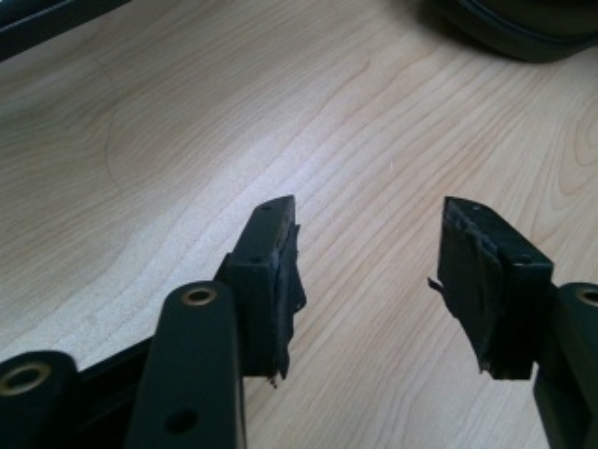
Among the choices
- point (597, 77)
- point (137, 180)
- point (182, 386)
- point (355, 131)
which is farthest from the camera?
point (597, 77)

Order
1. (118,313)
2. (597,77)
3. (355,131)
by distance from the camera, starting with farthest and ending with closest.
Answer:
1. (597,77)
2. (355,131)
3. (118,313)

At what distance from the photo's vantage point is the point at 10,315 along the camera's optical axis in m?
0.137

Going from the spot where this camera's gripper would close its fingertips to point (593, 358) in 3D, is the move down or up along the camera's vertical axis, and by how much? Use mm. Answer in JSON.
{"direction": "down", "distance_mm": 17}

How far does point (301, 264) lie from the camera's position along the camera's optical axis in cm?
16.6

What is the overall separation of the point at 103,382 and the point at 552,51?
0.292 metres

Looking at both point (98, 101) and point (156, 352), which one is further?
point (98, 101)

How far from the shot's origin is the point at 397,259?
17.8 cm

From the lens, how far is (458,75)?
9.33 inches

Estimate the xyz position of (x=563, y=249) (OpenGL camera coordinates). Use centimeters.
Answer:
(13.9, -1.3, -20.3)

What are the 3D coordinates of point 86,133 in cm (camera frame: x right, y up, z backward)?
(-8.4, 3.6, -16.8)

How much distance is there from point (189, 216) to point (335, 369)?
0.082 m

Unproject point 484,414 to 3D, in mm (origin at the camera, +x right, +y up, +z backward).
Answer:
(76, -77, -159)

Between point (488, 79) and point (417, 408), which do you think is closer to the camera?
point (417, 408)

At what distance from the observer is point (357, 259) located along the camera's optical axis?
0.568ft

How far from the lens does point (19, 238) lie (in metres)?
0.147

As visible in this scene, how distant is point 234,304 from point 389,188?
0.134 m

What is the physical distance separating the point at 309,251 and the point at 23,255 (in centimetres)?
10.1

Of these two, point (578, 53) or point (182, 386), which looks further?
point (578, 53)

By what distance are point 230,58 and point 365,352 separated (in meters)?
0.150

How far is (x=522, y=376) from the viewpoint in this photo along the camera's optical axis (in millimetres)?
79

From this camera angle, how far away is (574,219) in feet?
0.699

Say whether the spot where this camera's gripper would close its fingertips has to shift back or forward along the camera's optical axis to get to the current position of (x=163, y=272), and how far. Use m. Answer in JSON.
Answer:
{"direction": "forward", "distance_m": 0.043}

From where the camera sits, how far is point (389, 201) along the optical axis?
0.620 ft

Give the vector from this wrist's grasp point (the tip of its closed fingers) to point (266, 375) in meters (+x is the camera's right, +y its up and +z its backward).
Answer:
(-0.025, -0.028, 0.029)

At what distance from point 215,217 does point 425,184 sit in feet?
0.337

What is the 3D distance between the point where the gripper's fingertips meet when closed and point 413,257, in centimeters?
7.8
